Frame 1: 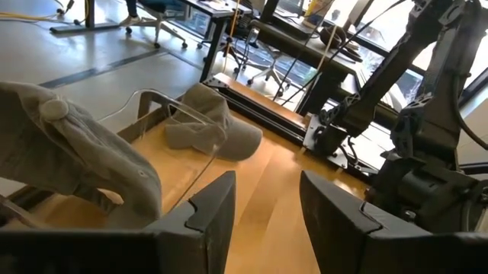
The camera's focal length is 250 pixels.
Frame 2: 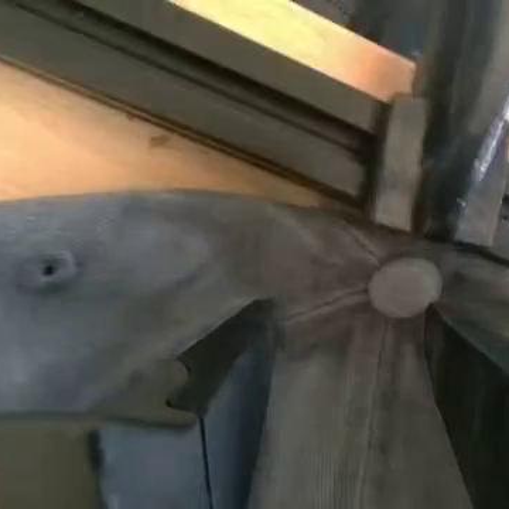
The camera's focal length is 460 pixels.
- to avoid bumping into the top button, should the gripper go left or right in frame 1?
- Right.
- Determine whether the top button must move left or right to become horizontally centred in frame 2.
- Left.
